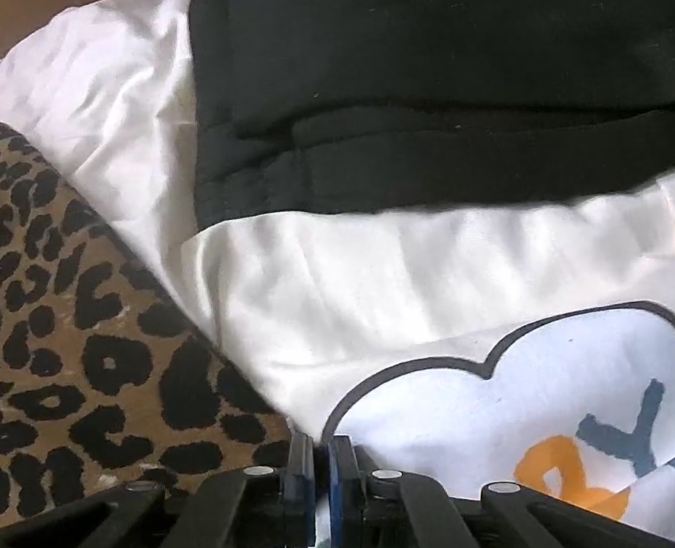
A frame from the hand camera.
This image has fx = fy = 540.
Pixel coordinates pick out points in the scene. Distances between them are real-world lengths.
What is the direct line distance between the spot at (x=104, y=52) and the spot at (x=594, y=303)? 32.6 centimetres
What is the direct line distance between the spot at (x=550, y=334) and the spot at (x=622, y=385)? 2.8 centimetres
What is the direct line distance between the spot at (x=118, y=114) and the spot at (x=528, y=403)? 26.6 centimetres
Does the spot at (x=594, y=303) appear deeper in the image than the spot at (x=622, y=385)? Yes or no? yes
